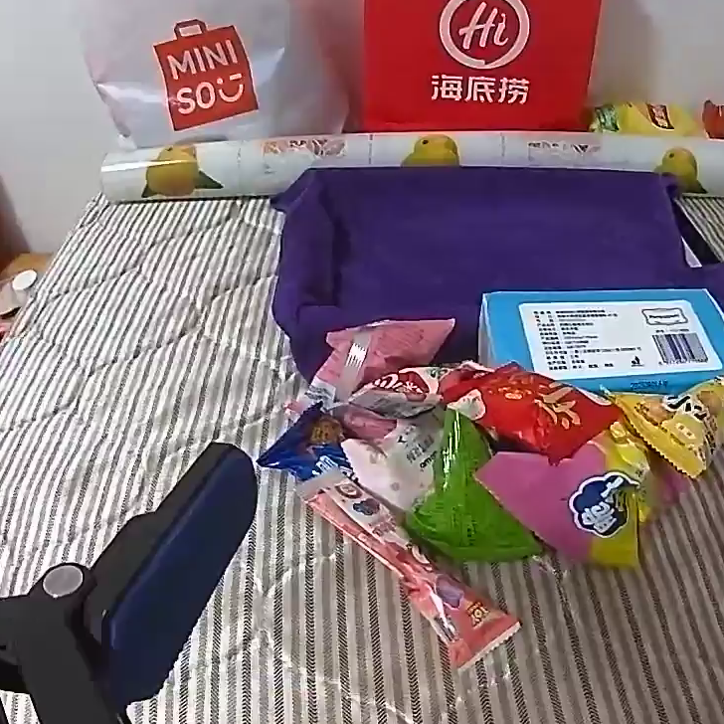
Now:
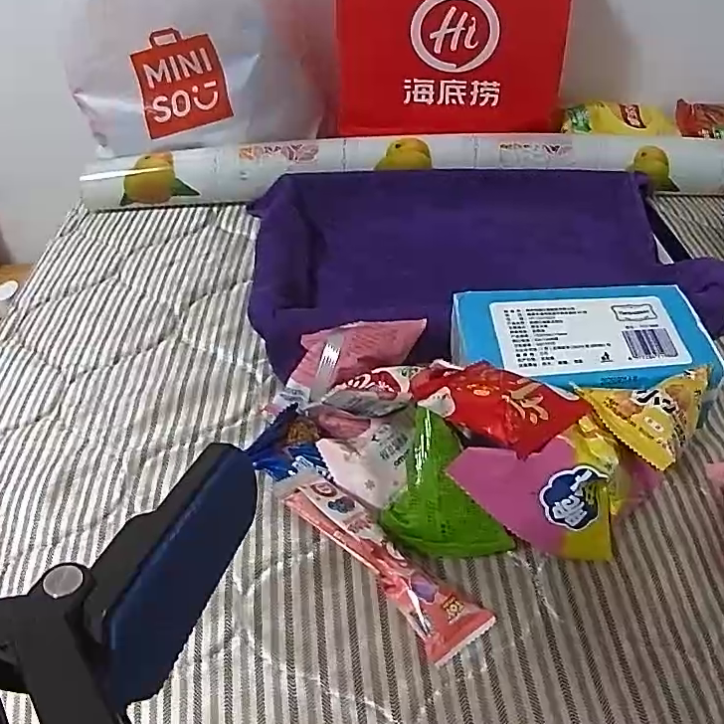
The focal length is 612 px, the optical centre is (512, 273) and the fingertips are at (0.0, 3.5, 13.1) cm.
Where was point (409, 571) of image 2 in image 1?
[434, 575]
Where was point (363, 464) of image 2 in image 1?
[389, 466]
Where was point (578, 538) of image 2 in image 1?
[605, 545]
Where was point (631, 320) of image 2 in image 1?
[661, 324]
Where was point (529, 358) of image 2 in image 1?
[559, 361]
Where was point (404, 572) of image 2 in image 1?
[429, 576]
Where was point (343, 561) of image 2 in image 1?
[367, 564]
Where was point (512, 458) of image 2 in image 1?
[544, 464]
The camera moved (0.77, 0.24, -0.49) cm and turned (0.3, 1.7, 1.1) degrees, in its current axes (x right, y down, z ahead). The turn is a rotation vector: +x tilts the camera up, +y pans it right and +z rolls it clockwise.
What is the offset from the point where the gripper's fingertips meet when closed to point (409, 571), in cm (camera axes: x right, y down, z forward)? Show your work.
Match in image 1: (434, 575)
Lens distortion: too large to triangulate
Depth by eye ≈ 25.8 cm
Right of the camera ≈ -4.8 cm
Down from the camera ≈ 13.8 cm
From the fingertips = (right, down, depth) - fingertips = (-4.8, 13.8, 25.8) - (0.0, 3.5, 13.1) = (-4.8, 10.3, 12.7) cm
Between the fingers? no
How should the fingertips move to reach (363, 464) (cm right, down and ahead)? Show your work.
Match in image 1: (389, 466)
Lens distortion: too large to triangulate
Depth by eye ≈ 30.4 cm
Right of the camera ≈ -7.8 cm
Down from the camera ≈ 10.1 cm
From the fingertips = (right, down, depth) - fingertips = (-7.8, 10.1, 30.4) - (0.0, 3.5, 13.1) = (-7.8, 6.6, 17.3) cm
Between the fingers? no
